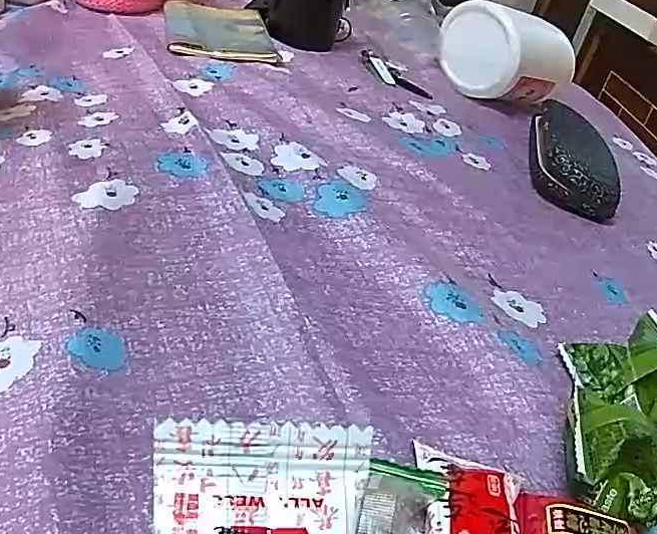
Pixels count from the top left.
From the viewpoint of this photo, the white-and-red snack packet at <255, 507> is 9.7 cm away.
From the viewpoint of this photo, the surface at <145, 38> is 41.7 cm away.
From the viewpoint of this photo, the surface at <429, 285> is 25.5 cm away.
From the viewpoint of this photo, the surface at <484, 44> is 48.0 cm away.
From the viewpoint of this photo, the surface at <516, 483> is 19.2 cm away.
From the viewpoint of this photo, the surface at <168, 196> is 25.5 cm away.
